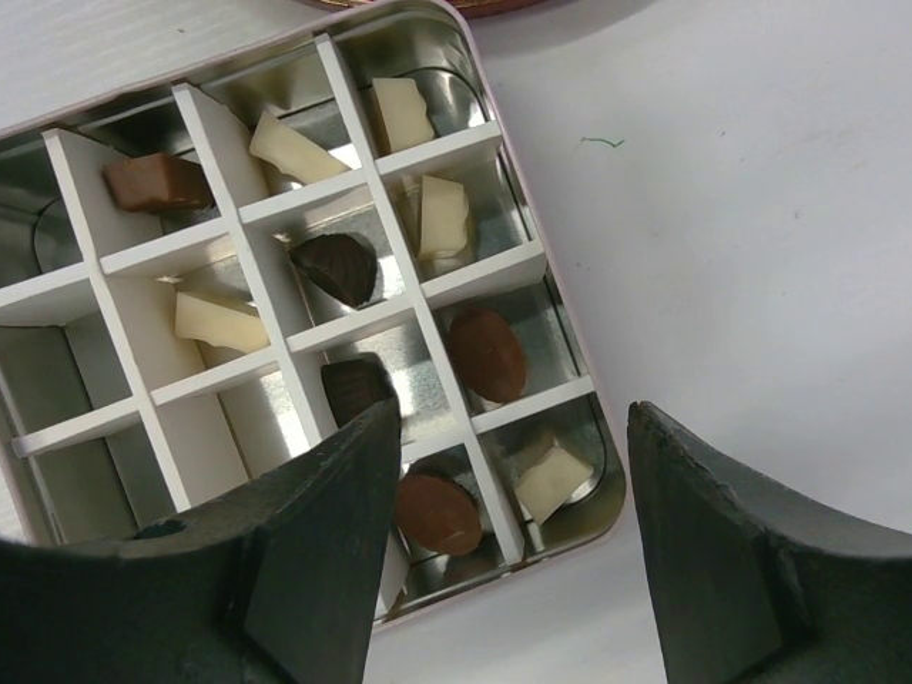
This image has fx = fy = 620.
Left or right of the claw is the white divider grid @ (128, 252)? The lateral correction needed for the white divider grid @ (128, 252) is to the left.
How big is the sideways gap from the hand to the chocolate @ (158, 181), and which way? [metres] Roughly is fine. Lining my fingers up with the chocolate @ (158, 181) takes a sideways move of 0.12 m left.
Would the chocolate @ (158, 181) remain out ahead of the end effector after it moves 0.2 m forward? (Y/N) N
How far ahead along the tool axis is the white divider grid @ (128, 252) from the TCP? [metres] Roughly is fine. Looking down the gripper's axis, the fingertips are behind the white divider grid @ (128, 252) by 0.06 m.
